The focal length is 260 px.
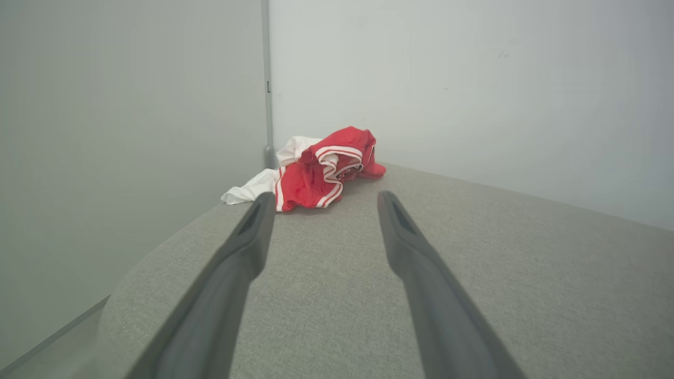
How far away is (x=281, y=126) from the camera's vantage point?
0.908 meters

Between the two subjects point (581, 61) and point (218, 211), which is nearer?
point (218, 211)

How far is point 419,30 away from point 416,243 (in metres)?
0.710

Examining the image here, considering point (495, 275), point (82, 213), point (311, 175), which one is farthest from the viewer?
point (82, 213)

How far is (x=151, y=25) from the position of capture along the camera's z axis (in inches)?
19.77

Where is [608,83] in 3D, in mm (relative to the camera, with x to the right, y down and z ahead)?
(597, -215, 526)

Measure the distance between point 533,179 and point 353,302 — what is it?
0.650 meters

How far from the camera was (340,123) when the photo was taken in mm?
809

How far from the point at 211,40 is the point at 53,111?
0.364m

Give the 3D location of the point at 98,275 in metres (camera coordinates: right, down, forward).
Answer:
(-0.492, 0.194, 0.513)

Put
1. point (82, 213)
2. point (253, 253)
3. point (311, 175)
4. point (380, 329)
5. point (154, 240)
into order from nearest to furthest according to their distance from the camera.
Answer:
point (253, 253), point (380, 329), point (311, 175), point (82, 213), point (154, 240)

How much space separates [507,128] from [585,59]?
20.4 centimetres

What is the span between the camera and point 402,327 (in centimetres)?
23.2

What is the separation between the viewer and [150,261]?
31.0 centimetres

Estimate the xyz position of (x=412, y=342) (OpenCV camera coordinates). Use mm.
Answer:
(67, 141, 221)

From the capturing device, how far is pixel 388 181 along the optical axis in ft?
1.557

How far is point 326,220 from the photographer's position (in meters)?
0.360

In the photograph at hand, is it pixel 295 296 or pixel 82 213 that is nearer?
pixel 295 296

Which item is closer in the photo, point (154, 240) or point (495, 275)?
point (495, 275)

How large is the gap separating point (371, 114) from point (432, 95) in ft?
0.574

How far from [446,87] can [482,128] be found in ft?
0.464

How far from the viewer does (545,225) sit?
376 millimetres

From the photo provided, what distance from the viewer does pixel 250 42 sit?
74.2 centimetres
